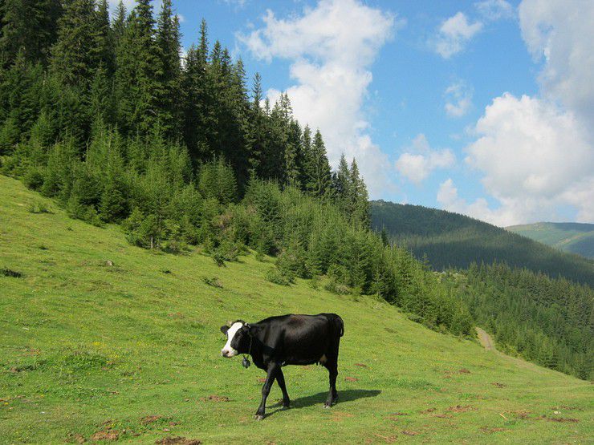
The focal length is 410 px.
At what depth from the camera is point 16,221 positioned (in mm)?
42844

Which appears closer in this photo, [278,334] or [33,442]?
[33,442]

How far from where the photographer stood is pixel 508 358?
75062 mm

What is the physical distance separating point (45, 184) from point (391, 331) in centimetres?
5067

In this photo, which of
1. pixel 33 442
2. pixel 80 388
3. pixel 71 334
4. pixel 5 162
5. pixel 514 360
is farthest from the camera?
pixel 514 360

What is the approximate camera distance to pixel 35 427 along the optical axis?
1091cm

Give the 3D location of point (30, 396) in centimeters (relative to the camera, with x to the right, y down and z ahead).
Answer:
(-891, 582, 1357)

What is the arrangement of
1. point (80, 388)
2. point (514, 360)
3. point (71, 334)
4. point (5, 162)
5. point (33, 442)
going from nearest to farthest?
point (33, 442) < point (80, 388) < point (71, 334) < point (5, 162) < point (514, 360)

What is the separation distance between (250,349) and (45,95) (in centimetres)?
7158

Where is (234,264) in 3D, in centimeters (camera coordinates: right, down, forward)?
(-965, 660, 6303)

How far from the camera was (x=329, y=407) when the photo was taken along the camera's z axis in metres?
14.8

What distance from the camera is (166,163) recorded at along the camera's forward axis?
7419 centimetres

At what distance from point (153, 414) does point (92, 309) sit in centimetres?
1701

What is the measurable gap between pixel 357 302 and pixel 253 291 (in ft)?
90.8

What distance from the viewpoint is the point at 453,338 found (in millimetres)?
69438

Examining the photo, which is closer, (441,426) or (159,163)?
(441,426)

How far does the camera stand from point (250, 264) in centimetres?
6744

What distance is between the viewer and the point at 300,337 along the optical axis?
14.5 meters

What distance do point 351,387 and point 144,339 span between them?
13.2 metres

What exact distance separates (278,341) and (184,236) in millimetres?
50406

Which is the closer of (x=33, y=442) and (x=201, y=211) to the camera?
(x=33, y=442)

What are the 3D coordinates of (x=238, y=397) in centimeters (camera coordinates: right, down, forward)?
(-238, 706, 1639)

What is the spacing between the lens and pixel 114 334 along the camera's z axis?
24344 millimetres
